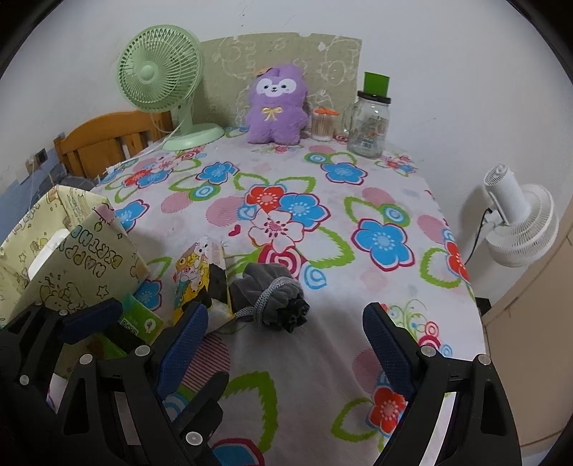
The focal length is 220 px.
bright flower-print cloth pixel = <322, 186>
